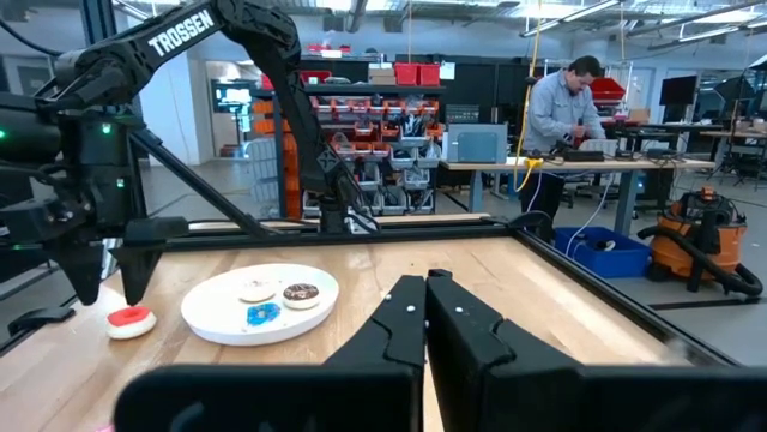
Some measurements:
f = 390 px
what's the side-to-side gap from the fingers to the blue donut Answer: For the blue donut: 157mm left.
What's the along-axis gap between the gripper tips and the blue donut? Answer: 301mm ahead.
